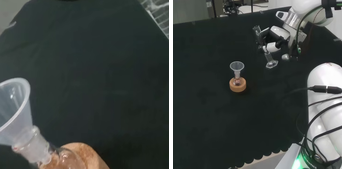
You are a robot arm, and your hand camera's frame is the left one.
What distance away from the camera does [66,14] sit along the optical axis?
681 millimetres

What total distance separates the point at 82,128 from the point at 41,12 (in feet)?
1.738

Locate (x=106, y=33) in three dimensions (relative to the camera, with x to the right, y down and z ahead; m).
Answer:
(0.038, -0.088, 0.502)

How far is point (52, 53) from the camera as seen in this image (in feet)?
1.852

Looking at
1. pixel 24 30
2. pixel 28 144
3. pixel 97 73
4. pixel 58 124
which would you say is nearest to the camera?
pixel 28 144

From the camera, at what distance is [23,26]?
2.583ft

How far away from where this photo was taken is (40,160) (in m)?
0.243

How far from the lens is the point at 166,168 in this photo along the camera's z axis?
0.837 feet

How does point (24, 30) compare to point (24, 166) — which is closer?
point (24, 166)

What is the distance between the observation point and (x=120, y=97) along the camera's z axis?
1.174 ft

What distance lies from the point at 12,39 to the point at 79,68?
1.174ft

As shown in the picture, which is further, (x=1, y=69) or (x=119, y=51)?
(x=1, y=69)

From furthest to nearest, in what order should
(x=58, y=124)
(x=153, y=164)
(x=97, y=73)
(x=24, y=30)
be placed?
(x=24, y=30)
(x=97, y=73)
(x=58, y=124)
(x=153, y=164)

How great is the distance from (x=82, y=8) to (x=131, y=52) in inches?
10.90

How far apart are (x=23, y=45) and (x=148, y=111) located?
1.448 feet

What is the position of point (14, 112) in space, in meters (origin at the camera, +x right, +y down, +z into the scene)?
(-0.059, 0.024, 0.239)

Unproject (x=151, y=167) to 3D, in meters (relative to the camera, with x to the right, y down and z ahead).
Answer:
(0.061, 0.077, 0.264)

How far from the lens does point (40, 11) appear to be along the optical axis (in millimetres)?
809

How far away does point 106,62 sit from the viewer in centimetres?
43.4

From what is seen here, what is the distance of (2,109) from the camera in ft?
0.790

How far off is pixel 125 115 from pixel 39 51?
32.6 centimetres

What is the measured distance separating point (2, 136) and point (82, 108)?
0.617 ft

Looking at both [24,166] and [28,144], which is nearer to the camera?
[28,144]
